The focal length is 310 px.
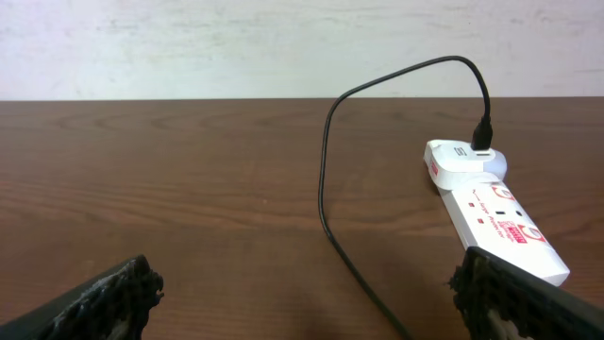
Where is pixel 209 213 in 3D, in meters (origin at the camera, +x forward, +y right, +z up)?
(0.345, -0.101, -0.051)

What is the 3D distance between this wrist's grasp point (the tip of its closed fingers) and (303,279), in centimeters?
18.4

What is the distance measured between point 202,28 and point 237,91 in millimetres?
126

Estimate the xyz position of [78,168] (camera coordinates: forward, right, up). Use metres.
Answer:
(0.441, -0.320, 0.000)

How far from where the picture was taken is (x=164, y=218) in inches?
13.48

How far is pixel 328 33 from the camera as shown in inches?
21.11

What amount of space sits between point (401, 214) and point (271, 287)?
0.514 ft

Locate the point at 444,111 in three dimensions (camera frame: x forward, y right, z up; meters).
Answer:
(0.522, 0.249, 0.097)

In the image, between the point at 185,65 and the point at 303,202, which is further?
the point at 185,65

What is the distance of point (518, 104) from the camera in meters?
0.534

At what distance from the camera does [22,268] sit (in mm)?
297

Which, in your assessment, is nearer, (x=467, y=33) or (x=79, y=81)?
(x=467, y=33)

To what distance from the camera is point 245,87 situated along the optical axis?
60.4cm

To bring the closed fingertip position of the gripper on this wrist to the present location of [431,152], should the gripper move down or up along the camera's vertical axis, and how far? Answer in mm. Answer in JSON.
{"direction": "up", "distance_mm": 52}

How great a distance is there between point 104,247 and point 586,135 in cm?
64.3

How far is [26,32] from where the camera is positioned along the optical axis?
57.6 centimetres

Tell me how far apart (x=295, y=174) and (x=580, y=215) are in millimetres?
312

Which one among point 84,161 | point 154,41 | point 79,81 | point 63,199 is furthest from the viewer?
point 79,81

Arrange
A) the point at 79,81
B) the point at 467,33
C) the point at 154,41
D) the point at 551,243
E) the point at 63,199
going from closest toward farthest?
the point at 551,243, the point at 63,199, the point at 467,33, the point at 154,41, the point at 79,81

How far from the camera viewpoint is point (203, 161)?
43.7cm

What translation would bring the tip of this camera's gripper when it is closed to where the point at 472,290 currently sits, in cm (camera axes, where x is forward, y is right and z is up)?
(-1.4, 4.6, 0.2)

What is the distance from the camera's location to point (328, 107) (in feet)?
1.849

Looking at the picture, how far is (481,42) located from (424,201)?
1.172 feet

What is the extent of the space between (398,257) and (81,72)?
0.682 meters

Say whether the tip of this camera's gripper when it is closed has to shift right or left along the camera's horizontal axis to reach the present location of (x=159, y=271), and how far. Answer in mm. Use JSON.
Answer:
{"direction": "left", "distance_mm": 130}

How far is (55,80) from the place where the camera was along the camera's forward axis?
627 millimetres

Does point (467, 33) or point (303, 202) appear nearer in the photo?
point (303, 202)
